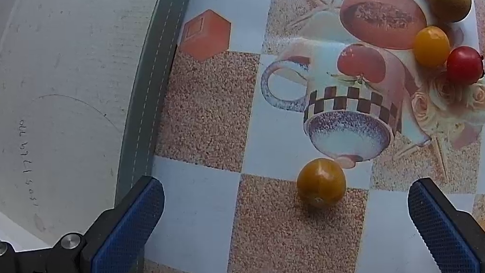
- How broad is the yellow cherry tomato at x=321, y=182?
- 22 mm.
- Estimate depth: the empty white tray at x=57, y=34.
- 167 mm.
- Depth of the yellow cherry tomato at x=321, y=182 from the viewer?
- 124 mm.
